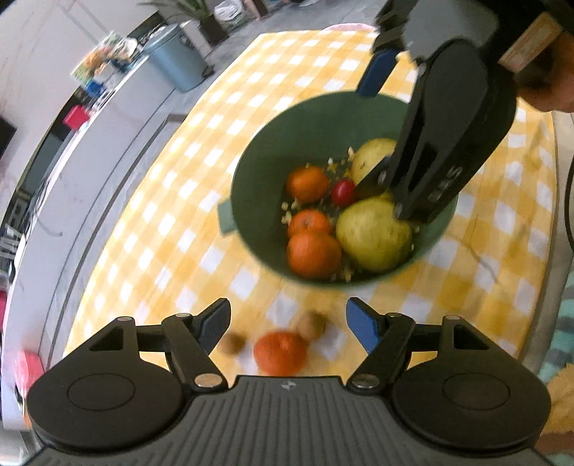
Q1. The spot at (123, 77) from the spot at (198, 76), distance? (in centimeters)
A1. 49.6 cm

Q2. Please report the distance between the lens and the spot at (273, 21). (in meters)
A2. 1.414 m

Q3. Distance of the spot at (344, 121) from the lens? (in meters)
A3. 0.264 m

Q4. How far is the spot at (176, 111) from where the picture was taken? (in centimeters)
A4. 128.8 cm

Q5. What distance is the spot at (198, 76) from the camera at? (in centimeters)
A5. 128.6 cm

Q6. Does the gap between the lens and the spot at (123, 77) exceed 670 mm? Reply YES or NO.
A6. YES

